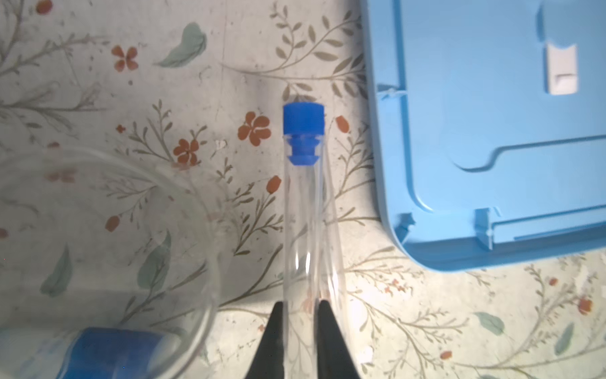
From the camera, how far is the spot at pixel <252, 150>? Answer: 119 mm
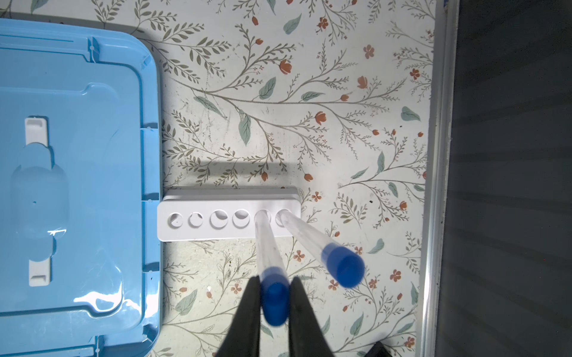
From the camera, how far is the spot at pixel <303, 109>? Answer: 257 mm
